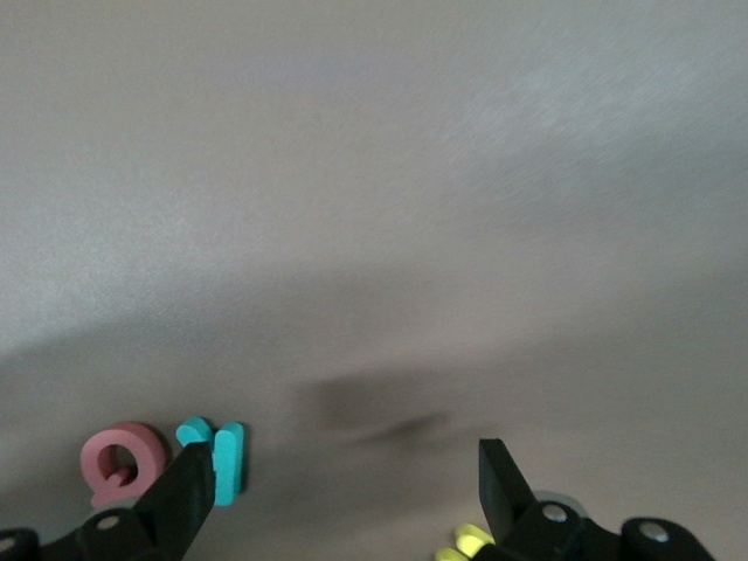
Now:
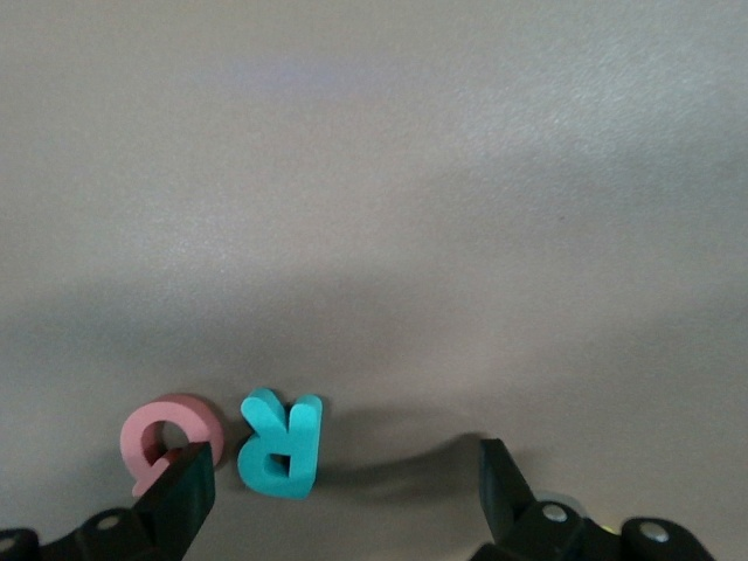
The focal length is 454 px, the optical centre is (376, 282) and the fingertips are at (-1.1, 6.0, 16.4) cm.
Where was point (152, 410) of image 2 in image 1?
[106, 436]
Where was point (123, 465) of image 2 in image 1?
[82, 480]
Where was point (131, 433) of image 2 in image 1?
[89, 453]
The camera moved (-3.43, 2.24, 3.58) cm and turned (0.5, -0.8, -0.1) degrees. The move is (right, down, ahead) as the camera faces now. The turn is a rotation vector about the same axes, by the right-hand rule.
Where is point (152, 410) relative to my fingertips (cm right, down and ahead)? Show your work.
Same point in image 1: (106, 436)
Lens distortion: small
Corrected for the turn = (106, 436) rotated by (-0.5, 0.8, 0.1) degrees = (113, 439)
Shift in x = 113 - 152 = -39 px
Pixels from centre = 113 - 376 = -263 px
Depth = (focal length * move right - pixels from centre * move ahead) / shift = (454 * (-3.43) - (-263) * 3.58) / (-39) = (-1557.22 - (-941.54)) / (-39) = -615.68 / (-39) = 15.8 cm
Right of the camera = (x - centre x) * depth / focal length = (152 - 376) * 15.8 / 454 = -7.8 cm
Down from the camera = (y - centre y) * depth / focal length = (410 - 282) * 15.8 / 454 = 4.5 cm
Offset = (right, down, depth) - fingertips = (-7.8, 4.5, 15.8) - (-1.1, 6.0, 16.4) = (-6.7, -1.5, -0.6) cm
Between the fingers? no
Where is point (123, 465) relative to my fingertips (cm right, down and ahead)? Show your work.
Same point in image 1: (82, 480)
Lens distortion: small
Corrected for the turn = (82, 480) rotated by (-0.5, 0.8, 0.1) degrees = (89, 482)
Shift in x = 89 - 123 = -34 px
Pixels from centre = 89 - 376 = -287 px
Depth = (focal length * move right - pixels from centre * move ahead) / shift = (454 * (-3.43) - (-287) * 3.58) / (-34) = (-1557.22 - (-1027.46)) / (-34) = -529.76 / (-34) = 15.6 cm
Right of the camera ~ -8.8 cm
Down from the camera ~ 6.4 cm
Offset = (right, down, depth) - fingertips = (-8.8, 6.4, 15.6) - (-1.1, 6.0, 16.4) = (-7.7, 0.4, -0.8) cm
Between the fingers? no
